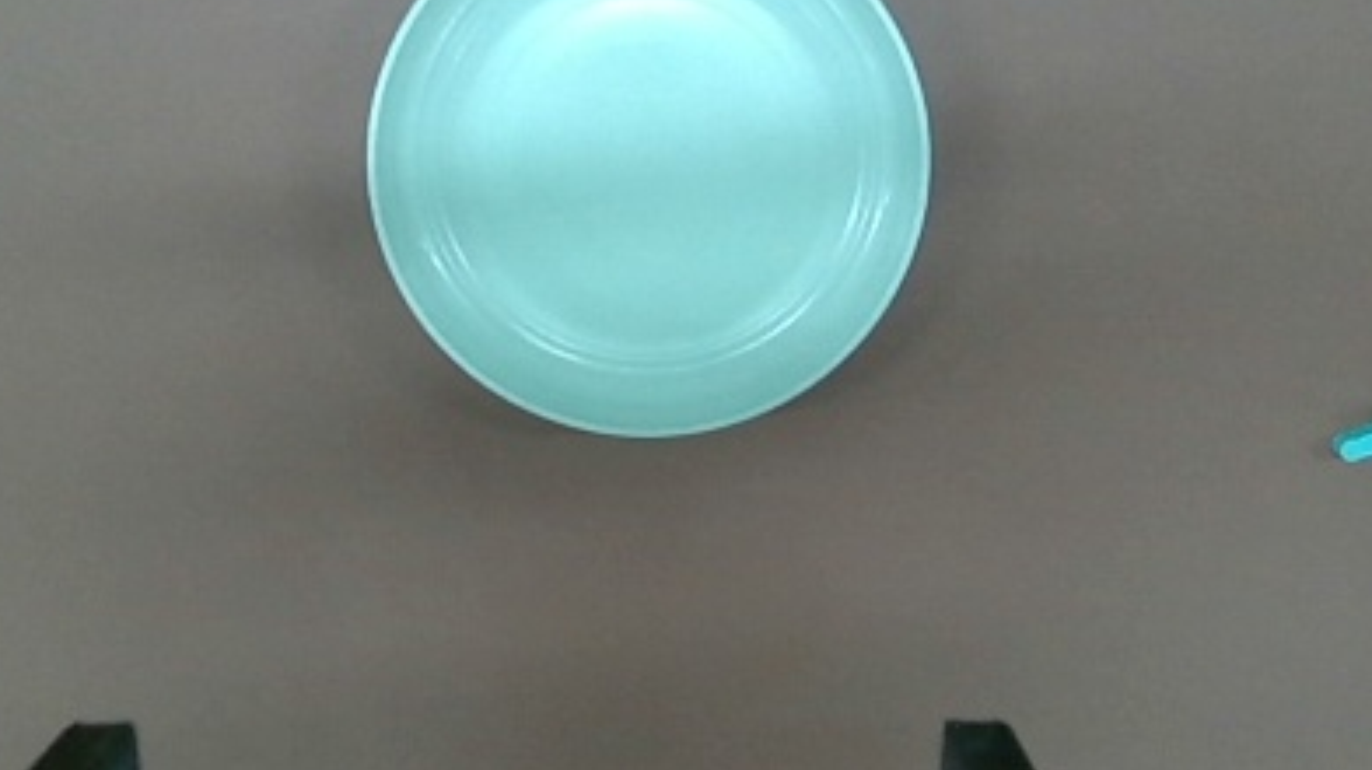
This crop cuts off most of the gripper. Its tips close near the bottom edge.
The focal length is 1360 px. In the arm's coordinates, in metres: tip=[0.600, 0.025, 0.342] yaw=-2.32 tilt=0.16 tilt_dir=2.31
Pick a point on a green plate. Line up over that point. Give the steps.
Green plate: at (656, 127)
Spot straight below the gripper: (613, 183)
Gap right in the image ≈ 0.016 m
Gap up in the image ≈ 0.020 m
Image right, in the arm's axes = (cos(yaw), sin(yaw)) = (cos(-2.32), sin(-2.32)) = (-0.681, -0.732)
Image up, in the arm's axes = (-sin(yaw), cos(yaw)) = (0.732, -0.681)
Move = gap right × image right + gap up × image up = 0.016 × (-0.681, -0.732) + 0.020 × (0.732, -0.681) = (0.004, -0.025) m
Target = tip + move = (0.600, 0.025) + (0.004, -0.025) = (0.604, 0.000) m
Length of the move = √(0.004² + (-0.025)²) = 0.025 m
Lined up before the move (within 0.02 m)? 0.025 ≥ 0.02, so no
